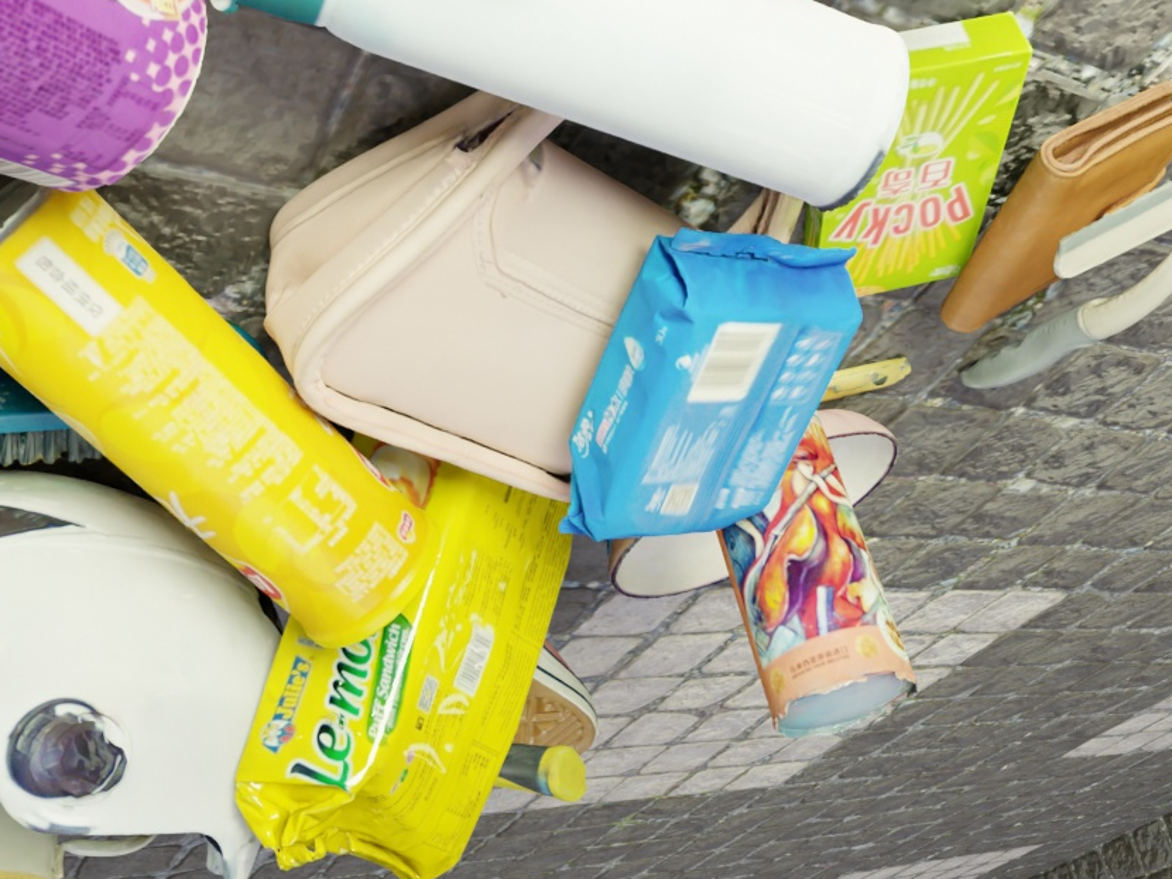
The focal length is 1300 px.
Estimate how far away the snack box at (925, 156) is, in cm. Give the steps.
Edges: (1006, 12), (859, 295)
Actual size ~ 14.7 cm
Size in pixels = sqrt((1006 - 859)**2 + (295 - 12)**2) = 319 px
Distance from the camera = focal length * actual size / size in pixels = 1300 * 14.7 / 319 = 59.9 cm
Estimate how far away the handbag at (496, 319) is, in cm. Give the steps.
Edges: (275, 214), (603, 350)
Actual size ~ 14.8 cm
Size in pixels = sqrt((603 - 275)**2 + (350 - 214)**2) = 355 px
Distance from the camera = focal length * actual size / size in pixels = 1300 * 14.8 / 355 = 54.2 cm
